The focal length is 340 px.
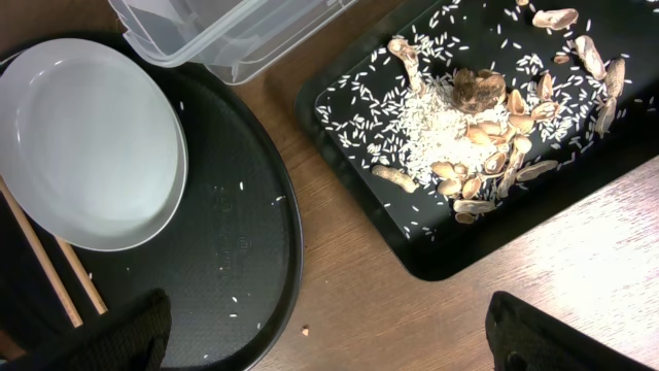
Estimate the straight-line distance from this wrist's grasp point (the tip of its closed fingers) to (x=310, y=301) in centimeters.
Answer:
24.4

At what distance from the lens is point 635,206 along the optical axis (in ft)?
0.883

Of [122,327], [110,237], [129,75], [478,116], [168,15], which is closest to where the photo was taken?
[122,327]

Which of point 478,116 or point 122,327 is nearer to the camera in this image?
point 122,327

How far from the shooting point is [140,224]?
0.322 m

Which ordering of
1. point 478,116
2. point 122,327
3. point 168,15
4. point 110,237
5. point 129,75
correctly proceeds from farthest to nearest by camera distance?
point 110,237, point 129,75, point 478,116, point 168,15, point 122,327

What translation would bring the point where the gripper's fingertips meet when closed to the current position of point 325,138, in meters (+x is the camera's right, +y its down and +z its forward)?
(0.000, -0.074, 0.190)

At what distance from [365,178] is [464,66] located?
0.119 m

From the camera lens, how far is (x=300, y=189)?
0.302 metres

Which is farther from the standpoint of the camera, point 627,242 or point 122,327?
point 627,242

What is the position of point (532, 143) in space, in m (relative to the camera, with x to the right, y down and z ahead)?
(0.165, -0.033, 0.266)

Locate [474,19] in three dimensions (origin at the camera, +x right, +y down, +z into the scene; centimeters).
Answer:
(11.3, -12.7, 25.4)

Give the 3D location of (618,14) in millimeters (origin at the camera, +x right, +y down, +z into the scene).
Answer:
(213, -124, 242)

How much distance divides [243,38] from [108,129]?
154 millimetres

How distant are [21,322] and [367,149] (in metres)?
0.421

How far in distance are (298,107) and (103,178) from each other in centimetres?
20.3

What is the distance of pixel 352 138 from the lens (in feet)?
0.928

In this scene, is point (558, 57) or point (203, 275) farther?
point (203, 275)

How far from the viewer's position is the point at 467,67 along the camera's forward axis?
261mm

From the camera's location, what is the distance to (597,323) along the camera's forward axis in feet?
0.966

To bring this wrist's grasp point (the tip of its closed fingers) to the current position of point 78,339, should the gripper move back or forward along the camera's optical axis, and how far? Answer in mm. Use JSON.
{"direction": "back", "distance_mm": 31}

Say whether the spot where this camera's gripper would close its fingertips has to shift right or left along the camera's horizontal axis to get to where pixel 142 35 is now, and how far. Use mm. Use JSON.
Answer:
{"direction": "left", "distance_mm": 105}

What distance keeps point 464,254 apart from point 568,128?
12.8 centimetres

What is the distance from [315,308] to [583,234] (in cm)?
24.6

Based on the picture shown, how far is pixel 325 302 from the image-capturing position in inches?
12.75

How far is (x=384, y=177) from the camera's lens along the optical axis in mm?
286

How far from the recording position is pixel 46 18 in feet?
0.970
